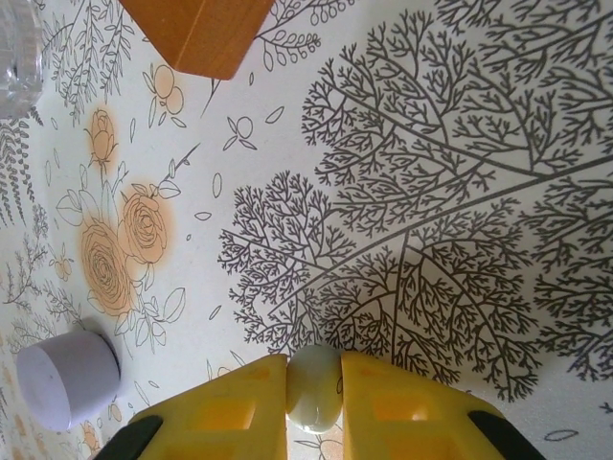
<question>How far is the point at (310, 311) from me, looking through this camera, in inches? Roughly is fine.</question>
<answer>Approximately 4 in.</answer>
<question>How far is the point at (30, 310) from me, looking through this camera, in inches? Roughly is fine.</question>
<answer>Approximately 9 in.</answer>
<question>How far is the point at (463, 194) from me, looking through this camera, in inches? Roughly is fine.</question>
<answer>Approximately 3 in.</answer>
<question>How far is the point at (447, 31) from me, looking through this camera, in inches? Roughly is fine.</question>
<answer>Approximately 3 in.</answer>
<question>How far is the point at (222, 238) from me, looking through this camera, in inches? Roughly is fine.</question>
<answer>Approximately 4 in.</answer>
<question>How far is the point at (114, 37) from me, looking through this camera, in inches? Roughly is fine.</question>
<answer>Approximately 5 in.</answer>
